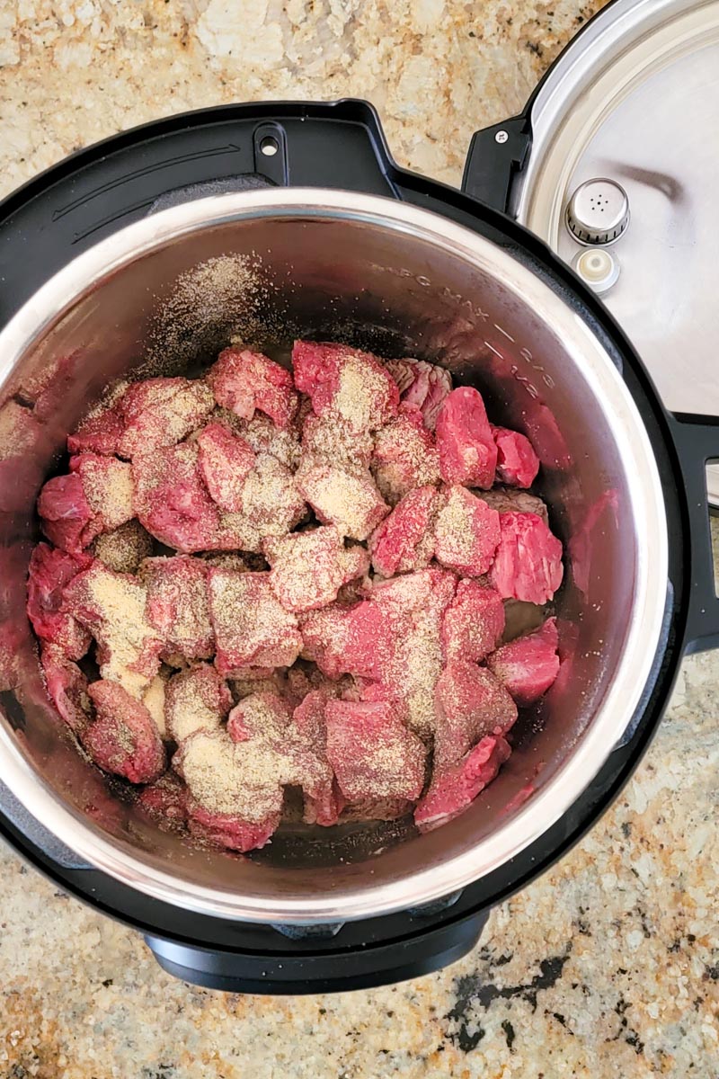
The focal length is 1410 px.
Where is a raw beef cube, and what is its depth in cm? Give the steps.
Location: (412, 644)
Edges: (410, 728), (416, 573)
Apparent span = sqrt((416 - 410)^2 + (728 - 573)^2) = 155 px
Actual span: about 5.9 cm
Distance = focal length * actual span / apparent span = 1410 * 5.9 / 155 = 53.7 cm
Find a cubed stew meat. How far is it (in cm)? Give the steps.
Location: (295, 592)
Edges: (27, 609), (562, 574)
Apparent span = sqrt((562 - 27)^2 + (609 - 574)^2) = 536 px
Actual span: about 20.4 cm
Distance = focal length * actual span / apparent span = 1410 * 20.4 / 536 = 53.7 cm
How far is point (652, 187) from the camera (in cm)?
61.7
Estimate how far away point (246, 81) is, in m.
0.614
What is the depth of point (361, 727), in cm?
52.2
